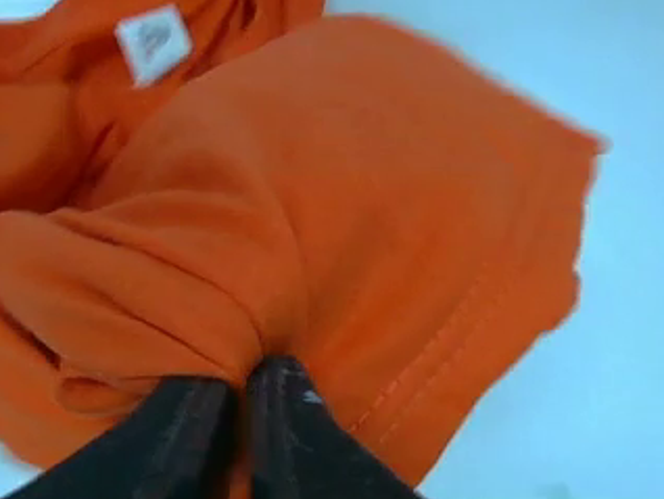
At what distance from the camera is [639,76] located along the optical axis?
1.396 feet

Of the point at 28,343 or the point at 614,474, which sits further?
the point at 614,474

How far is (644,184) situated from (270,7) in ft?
0.707

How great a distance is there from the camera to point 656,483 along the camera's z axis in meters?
0.420

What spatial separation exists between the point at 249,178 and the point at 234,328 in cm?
3.4

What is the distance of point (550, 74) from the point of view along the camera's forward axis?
1.351 feet

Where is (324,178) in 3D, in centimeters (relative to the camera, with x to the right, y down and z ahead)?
(-0.2, -1.4, 16.4)

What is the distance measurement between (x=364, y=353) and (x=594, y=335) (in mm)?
283

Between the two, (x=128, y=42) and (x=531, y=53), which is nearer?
(x=128, y=42)

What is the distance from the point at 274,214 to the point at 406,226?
0.033 meters

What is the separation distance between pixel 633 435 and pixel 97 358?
1.147ft

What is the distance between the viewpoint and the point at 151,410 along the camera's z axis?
10.7cm

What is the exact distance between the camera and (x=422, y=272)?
16.8 centimetres

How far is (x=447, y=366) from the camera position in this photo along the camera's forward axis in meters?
0.169

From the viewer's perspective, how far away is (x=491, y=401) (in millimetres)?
396

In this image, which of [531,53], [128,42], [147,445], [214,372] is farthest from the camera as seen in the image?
[531,53]

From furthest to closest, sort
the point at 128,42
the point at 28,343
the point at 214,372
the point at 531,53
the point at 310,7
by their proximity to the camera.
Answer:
the point at 531,53
the point at 310,7
the point at 128,42
the point at 28,343
the point at 214,372

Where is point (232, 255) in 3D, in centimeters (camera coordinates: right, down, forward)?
(-1.7, 0.1, 14.1)

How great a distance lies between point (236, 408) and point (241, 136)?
0.063 meters

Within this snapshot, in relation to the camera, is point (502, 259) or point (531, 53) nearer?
point (502, 259)

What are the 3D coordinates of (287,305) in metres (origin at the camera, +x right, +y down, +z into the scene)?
(-0.008, 0.010, 0.142)

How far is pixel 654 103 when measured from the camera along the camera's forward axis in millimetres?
427

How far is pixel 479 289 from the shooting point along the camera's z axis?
174 millimetres
